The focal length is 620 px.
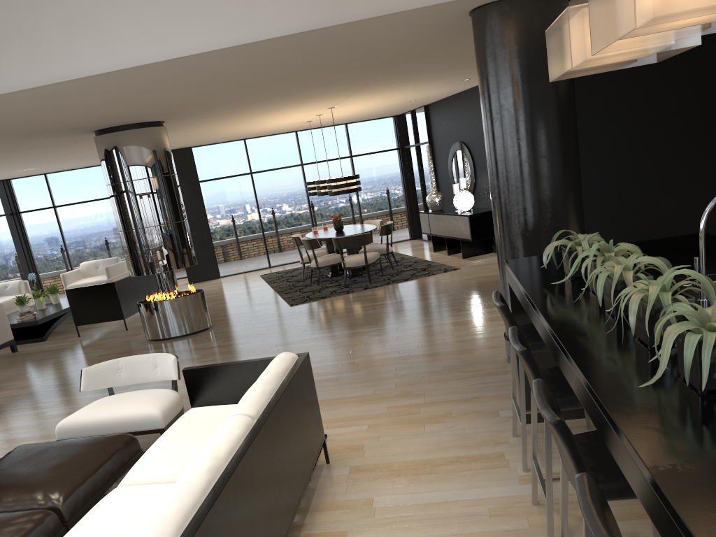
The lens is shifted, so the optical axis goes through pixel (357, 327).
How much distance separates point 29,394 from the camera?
670cm

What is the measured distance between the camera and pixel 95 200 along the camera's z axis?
13.4m

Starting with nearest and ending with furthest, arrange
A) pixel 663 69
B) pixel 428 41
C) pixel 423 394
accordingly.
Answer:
pixel 423 394
pixel 428 41
pixel 663 69

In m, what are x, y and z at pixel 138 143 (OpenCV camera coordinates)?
(-2.69, -2.26, 7.58)

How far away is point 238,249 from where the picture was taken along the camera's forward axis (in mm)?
13242

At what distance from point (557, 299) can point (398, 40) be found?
337cm

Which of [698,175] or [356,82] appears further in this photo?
[698,175]

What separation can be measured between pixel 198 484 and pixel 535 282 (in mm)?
1927

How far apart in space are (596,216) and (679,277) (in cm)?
596

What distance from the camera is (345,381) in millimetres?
5423

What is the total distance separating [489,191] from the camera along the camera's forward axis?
408 inches

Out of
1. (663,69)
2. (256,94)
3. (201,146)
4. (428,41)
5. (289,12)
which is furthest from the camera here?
(201,146)

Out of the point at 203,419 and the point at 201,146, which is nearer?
the point at 203,419

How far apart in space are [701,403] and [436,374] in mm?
3674

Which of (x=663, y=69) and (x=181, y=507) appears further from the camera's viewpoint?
(x=663, y=69)

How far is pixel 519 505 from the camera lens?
3.14 metres

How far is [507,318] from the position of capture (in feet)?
10.7

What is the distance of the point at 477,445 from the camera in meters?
3.85

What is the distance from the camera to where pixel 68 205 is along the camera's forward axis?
1331 centimetres

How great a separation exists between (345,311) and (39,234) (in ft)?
28.4

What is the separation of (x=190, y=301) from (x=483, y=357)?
4.34 metres

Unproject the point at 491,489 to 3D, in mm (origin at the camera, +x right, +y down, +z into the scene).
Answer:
(721, 873, 3324)

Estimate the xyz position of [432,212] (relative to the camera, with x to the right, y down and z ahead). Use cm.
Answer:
(138, -214, 1146)
